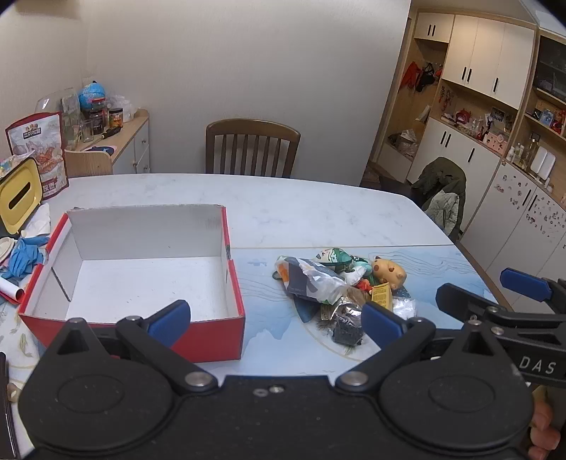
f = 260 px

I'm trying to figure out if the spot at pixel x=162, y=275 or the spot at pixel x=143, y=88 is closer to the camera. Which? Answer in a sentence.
The nearer to the camera, of the spot at pixel x=162, y=275 and the spot at pixel x=143, y=88, is the spot at pixel x=162, y=275.
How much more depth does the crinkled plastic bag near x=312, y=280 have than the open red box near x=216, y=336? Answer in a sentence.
Relative to the open red box near x=216, y=336, the crinkled plastic bag near x=312, y=280 is further back by 8.6 centimetres.
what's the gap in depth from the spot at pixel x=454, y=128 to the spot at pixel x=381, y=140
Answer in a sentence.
Taking the spot at pixel x=454, y=128 as the reference, the spot at pixel x=381, y=140 is farther away by 102.7 centimetres.
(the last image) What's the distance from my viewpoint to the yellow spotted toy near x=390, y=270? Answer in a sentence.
In camera coordinates, the yellow spotted toy near x=390, y=270 has a depth of 45.4 centimetres.
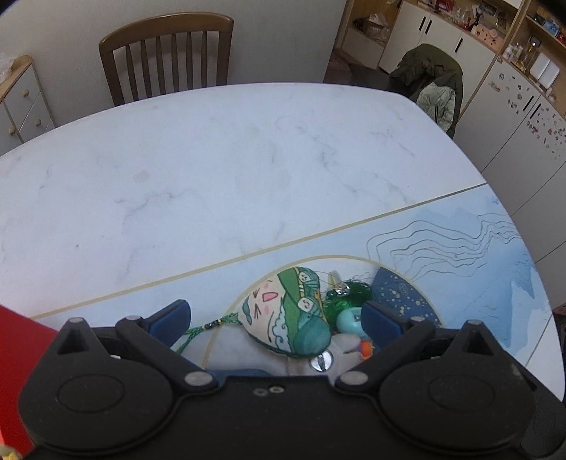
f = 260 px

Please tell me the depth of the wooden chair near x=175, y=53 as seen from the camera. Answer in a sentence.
Along the camera's viewing axis, the wooden chair near x=175, y=53 is 68.1 centimetres out.
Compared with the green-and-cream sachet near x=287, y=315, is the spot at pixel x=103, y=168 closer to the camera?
nope
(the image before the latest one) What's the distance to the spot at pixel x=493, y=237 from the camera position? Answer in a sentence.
From the lens, the spot at pixel x=493, y=237 is about 160.5 centimetres away.
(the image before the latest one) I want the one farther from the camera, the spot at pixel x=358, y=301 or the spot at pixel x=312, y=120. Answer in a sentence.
Comparing how far the spot at pixel x=358, y=301 and the spot at pixel x=312, y=120 are from the camera, the farther is the spot at pixel x=312, y=120.
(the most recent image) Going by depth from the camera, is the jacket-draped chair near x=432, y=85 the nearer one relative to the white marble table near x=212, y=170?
nope
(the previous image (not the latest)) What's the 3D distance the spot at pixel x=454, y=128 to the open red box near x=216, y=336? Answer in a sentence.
The distance from the spot at pixel x=454, y=128 to the open red box near x=216, y=336 is 266.5 centimetres.
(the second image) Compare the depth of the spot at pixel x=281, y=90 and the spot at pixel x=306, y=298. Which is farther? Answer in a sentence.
Of the spot at pixel x=281, y=90 and the spot at pixel x=306, y=298, the one farther from the camera is the spot at pixel x=281, y=90.
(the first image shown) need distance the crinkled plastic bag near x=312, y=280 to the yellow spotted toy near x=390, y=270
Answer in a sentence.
Going straight from the crinkled plastic bag near x=312, y=280 to the yellow spotted toy near x=390, y=270 covers 18.9 centimetres.
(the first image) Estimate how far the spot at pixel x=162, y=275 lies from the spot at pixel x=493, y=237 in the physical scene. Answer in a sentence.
Measured point to point, the spot at pixel x=493, y=237 and the spot at pixel x=162, y=275 are 227.6 centimetres apart.
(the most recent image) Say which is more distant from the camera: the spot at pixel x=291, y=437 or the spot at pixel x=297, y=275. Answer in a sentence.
As for the spot at pixel x=291, y=437 and the spot at pixel x=297, y=275, the farther away is the spot at pixel x=297, y=275.
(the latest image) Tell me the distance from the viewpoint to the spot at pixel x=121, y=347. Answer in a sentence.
The spot at pixel x=121, y=347 lies at roughly 7.8 centimetres from the camera.
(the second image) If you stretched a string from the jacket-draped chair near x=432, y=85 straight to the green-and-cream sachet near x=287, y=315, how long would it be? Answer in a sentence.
Between the jacket-draped chair near x=432, y=85 and the green-and-cream sachet near x=287, y=315, the distance is 131.7 centimetres.
